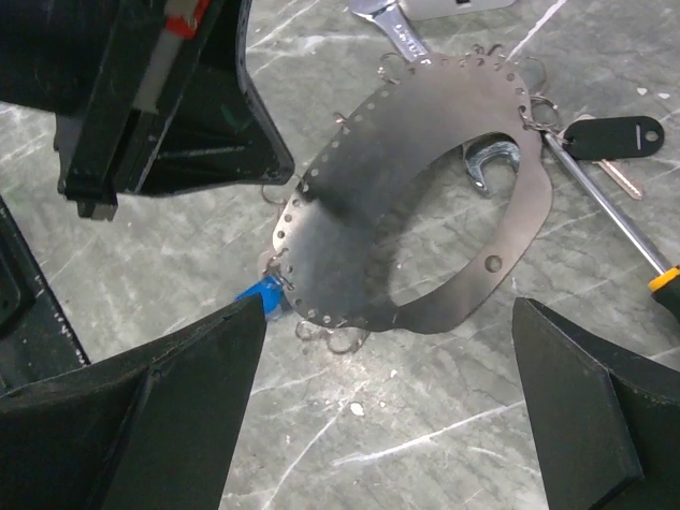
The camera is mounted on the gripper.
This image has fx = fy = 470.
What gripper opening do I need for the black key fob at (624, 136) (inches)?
0.9

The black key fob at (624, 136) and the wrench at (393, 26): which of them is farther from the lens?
wrench

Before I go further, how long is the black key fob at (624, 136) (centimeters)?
4.9

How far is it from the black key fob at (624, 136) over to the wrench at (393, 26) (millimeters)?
154

